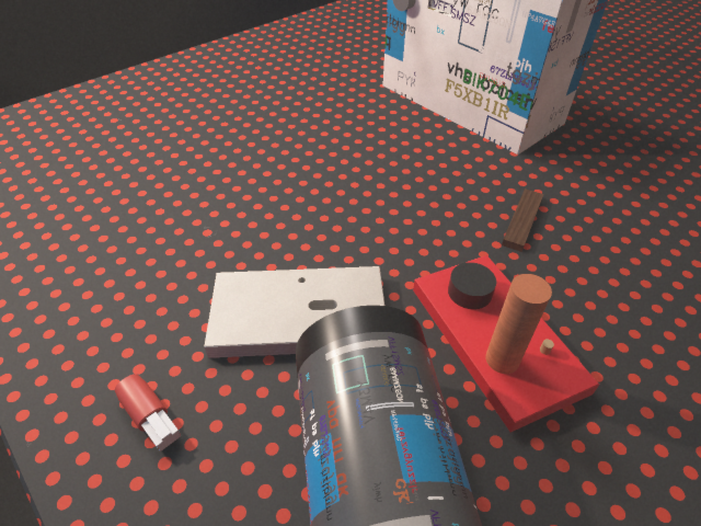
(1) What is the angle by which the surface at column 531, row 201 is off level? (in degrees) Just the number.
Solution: 0
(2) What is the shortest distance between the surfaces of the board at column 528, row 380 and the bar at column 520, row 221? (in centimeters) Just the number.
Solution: 2.5
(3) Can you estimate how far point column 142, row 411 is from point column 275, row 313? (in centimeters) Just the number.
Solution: 8.5
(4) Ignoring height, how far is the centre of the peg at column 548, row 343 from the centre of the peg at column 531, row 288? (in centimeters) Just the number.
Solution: 2.5
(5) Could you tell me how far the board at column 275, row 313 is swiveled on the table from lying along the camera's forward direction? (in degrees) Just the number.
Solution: 86
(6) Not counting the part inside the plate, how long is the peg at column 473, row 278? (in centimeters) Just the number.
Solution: 1.2
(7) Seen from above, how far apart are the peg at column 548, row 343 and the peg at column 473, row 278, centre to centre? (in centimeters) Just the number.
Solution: 5.4
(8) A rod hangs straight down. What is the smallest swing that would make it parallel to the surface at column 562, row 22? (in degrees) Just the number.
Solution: 1
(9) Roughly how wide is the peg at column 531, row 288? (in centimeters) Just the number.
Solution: 1.8
